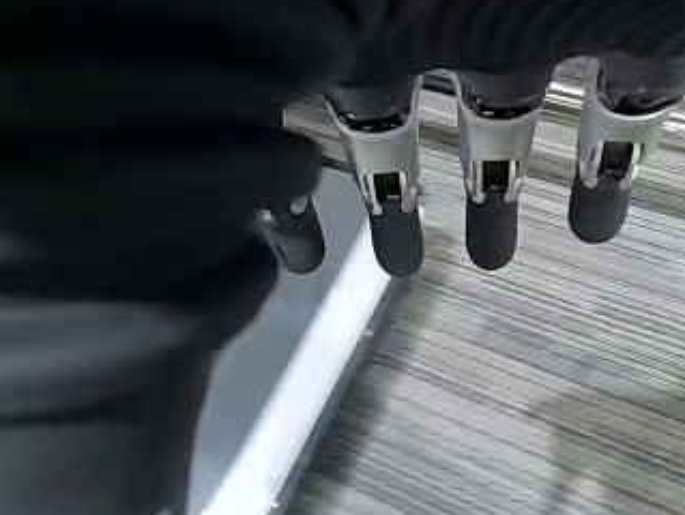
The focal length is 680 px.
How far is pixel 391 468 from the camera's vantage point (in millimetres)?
601

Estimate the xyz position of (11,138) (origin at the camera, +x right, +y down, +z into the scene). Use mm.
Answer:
(-22, -8, 49)

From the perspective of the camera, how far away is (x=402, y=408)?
61.8 centimetres

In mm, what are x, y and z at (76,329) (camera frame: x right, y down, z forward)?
(-20, 6, 54)

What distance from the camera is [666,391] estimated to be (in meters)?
0.553

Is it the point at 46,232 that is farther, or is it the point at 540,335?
the point at 540,335

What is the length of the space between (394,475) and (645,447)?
8.90 inches

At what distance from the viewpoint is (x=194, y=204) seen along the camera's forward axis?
5.9 cm

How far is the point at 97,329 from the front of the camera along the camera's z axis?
55mm

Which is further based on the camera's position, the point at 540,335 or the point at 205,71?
the point at 540,335

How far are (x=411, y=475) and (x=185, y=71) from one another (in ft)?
1.916

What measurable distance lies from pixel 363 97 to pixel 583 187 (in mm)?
81

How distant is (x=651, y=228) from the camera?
0.608 m

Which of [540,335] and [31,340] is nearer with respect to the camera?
[31,340]

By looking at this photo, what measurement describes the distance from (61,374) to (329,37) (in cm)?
3.7

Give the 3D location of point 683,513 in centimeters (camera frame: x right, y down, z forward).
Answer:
(28.5, 21.4, 51.4)

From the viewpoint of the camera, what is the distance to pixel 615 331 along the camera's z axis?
584 millimetres

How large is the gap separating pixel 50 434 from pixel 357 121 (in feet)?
0.290

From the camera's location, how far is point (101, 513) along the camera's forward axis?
6.2cm

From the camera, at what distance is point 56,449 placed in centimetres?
5.7

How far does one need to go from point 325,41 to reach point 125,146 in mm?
21
